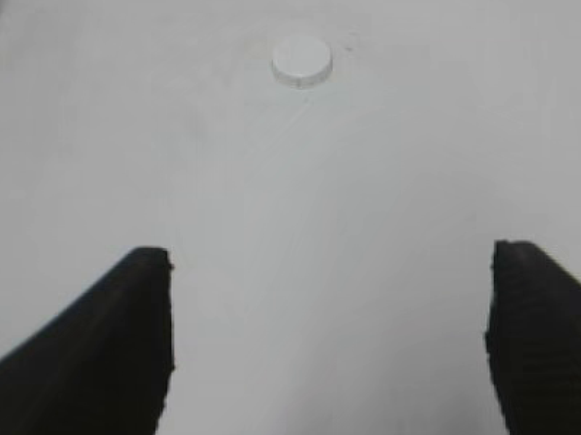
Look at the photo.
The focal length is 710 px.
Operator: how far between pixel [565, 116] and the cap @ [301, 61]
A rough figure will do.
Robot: It's about 171 mm.
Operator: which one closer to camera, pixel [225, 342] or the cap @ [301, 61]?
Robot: Pixel [225, 342] is closer.
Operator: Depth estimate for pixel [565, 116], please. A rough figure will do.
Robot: Looks like 427 mm.
